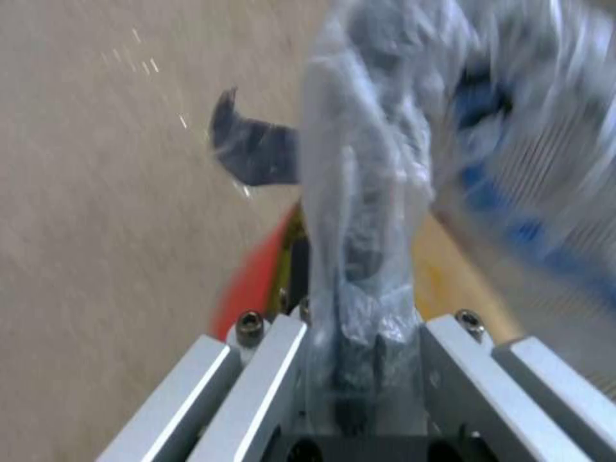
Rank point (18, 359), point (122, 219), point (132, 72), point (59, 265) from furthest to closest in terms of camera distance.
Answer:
point (132, 72)
point (122, 219)
point (59, 265)
point (18, 359)

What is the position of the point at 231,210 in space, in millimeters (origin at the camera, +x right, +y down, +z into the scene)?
(-134, -24, 554)

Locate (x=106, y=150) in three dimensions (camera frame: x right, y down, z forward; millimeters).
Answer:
(-311, -91, 484)

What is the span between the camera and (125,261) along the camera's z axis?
1.444 ft

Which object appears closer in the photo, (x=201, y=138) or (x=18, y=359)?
(x=18, y=359)

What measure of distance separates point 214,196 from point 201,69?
22.6 centimetres

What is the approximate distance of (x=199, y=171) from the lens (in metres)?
0.55

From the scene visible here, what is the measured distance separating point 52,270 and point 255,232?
0.939 ft

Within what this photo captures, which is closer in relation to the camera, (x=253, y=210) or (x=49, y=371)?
(x=49, y=371)

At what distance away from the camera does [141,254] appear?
1.491 ft

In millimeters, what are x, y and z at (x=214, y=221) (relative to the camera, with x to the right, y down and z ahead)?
(-157, -10, 531)

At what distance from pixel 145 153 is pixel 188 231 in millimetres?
124

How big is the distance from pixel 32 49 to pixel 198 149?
26.6 cm

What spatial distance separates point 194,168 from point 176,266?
0.471 ft

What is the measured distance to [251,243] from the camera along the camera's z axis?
1.809 feet

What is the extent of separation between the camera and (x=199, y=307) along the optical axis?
1.535 ft

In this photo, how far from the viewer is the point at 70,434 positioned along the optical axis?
1.147 ft

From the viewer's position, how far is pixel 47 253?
399 mm

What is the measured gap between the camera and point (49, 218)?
0.41 metres

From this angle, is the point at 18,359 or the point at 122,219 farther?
the point at 122,219

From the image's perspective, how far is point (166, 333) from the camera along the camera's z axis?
43.3 cm

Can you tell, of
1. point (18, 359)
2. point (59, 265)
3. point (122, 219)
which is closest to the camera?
point (18, 359)

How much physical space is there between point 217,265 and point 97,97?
285 mm
